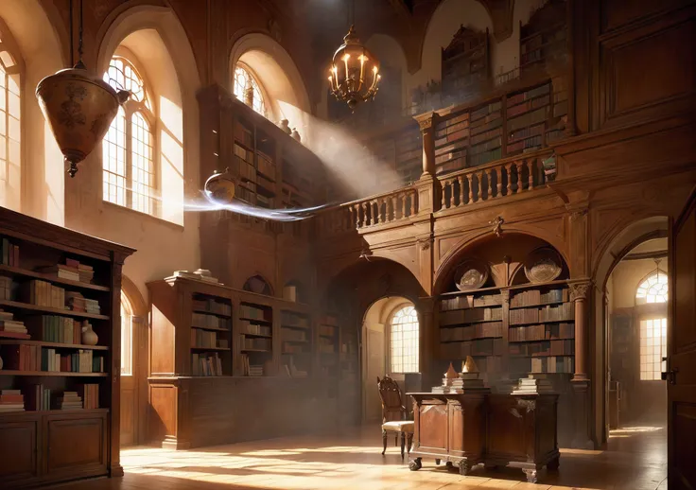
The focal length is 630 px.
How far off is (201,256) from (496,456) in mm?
5796

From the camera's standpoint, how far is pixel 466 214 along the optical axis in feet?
32.0

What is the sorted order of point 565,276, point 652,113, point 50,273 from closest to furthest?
point 50,273 < point 652,113 < point 565,276

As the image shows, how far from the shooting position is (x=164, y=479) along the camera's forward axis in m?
5.68

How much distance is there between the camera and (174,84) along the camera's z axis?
9898 millimetres

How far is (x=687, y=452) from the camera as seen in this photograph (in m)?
3.65

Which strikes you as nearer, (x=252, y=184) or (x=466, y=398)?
(x=466, y=398)

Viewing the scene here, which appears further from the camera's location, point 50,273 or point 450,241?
point 450,241

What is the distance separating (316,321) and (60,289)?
6207 mm

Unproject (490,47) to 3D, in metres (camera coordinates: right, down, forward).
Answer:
(2.64, -3.66, 11.71)

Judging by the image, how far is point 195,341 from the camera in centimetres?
861

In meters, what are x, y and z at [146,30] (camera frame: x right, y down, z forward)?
(-3.06, -3.24, 9.55)

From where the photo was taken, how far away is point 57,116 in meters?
4.48

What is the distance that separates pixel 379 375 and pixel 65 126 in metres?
10.2

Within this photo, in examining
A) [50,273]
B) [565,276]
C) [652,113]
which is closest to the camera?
[50,273]

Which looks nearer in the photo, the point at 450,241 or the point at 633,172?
the point at 633,172

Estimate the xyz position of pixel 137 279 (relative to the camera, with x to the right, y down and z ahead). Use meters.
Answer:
(-2.84, 0.47, 8.52)

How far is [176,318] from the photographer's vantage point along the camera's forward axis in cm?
834

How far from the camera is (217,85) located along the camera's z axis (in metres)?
10.0

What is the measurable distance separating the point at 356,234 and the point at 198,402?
4267 mm

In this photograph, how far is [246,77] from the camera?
1254 cm

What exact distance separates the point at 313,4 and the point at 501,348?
26.9 feet

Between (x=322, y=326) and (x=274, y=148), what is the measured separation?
344cm
